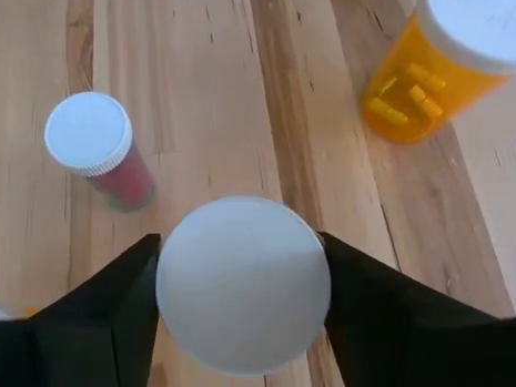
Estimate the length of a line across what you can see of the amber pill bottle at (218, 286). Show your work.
Physical span ≈ 4.3 cm
Endpoints: (155, 286), (330, 286)
Span in the image = 330 − 155 = 175 px
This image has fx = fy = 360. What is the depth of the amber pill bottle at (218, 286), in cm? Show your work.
Distance from the camera = focal length × physical span / span in the image = 360 × 4.3 / 175 = 8.8 cm
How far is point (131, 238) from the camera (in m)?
0.162
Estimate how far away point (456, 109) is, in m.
0.141
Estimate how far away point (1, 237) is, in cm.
16.3
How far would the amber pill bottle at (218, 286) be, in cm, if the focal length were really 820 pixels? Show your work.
Distance from the camera = focal length × physical span / span in the image = 820 × 4.3 / 175 = 20.1 cm
